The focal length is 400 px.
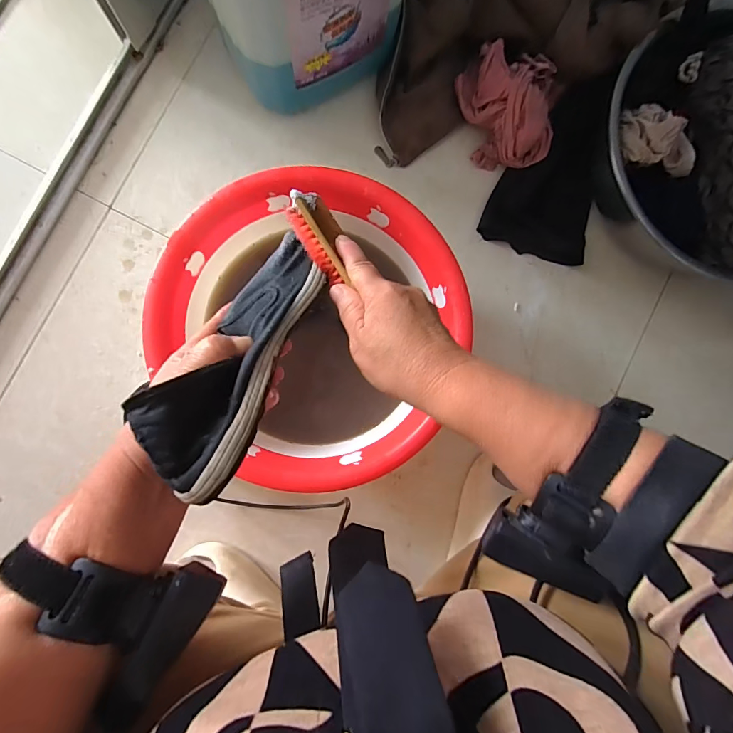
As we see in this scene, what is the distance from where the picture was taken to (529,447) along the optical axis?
0.713ft

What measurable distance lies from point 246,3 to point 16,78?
1.367ft

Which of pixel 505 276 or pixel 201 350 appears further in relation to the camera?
pixel 505 276

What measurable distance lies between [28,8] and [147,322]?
53.4cm

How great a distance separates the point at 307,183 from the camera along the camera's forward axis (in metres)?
0.47

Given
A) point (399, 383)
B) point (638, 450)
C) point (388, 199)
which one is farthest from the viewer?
point (388, 199)

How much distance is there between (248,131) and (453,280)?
1.288ft

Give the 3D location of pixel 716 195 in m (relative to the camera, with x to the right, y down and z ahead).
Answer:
(0.449, -0.220, 0.508)

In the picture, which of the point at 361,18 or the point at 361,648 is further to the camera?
the point at 361,18

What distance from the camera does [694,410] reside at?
0.63 metres

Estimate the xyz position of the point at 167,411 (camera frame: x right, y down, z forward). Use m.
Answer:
(-0.108, 0.024, 0.214)

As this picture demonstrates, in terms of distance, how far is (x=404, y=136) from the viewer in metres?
0.58

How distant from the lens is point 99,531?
224 mm

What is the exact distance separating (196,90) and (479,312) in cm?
53.8

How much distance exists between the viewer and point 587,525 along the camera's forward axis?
205 mm

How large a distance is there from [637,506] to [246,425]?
0.674ft

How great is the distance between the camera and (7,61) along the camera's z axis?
1.863 feet

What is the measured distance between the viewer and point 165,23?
57.2cm

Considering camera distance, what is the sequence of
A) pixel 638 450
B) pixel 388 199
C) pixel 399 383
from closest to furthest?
pixel 638 450 < pixel 399 383 < pixel 388 199

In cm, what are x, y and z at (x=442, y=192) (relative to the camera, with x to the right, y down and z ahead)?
(11.7, -26.8, 61.0)

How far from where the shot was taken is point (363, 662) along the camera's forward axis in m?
0.15

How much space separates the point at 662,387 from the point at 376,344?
0.60m

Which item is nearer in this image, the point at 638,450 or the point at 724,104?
the point at 638,450
